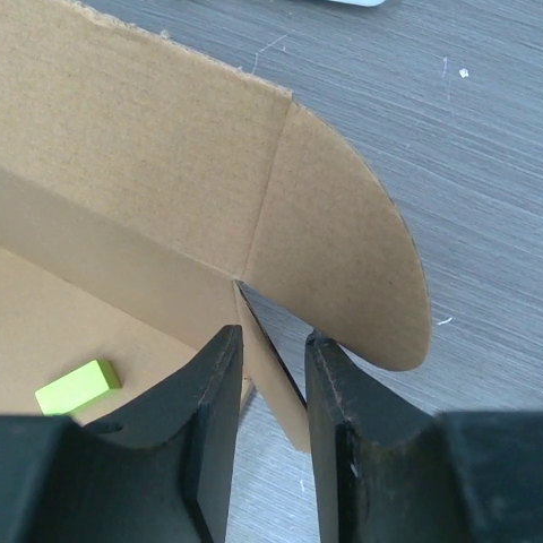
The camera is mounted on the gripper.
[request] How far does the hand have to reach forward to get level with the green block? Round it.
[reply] 9 cm forward.
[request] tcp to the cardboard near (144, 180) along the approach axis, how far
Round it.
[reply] 2 cm in the pointing direction.
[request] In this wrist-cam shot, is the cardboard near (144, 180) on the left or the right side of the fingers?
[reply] Going by the photo, left.
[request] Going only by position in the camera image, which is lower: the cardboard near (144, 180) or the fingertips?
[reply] The fingertips are lower in the camera image.
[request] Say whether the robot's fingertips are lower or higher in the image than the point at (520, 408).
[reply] In the image, the robot's fingertips appear higher than the point at (520, 408).
